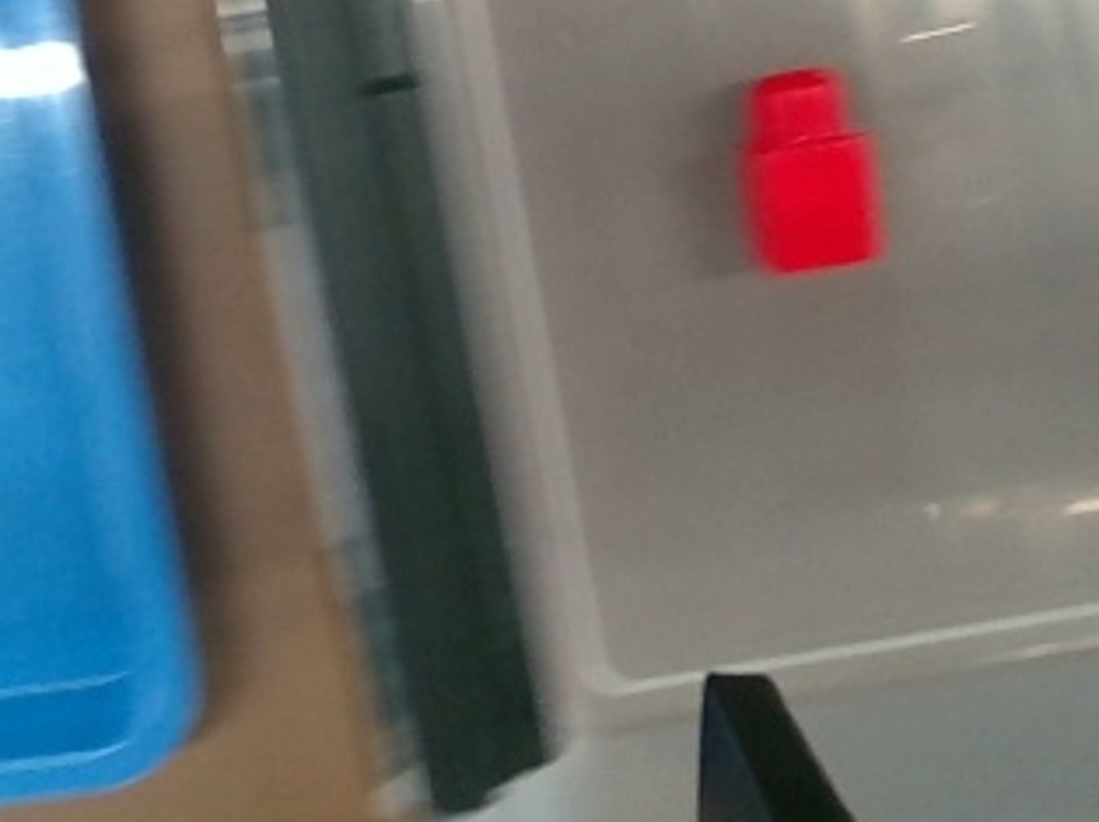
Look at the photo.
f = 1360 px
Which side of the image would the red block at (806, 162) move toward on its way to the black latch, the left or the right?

left

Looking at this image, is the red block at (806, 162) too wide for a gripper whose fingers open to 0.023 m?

Yes

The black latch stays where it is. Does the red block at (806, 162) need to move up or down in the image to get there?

down

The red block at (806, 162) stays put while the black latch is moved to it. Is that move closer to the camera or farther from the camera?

farther

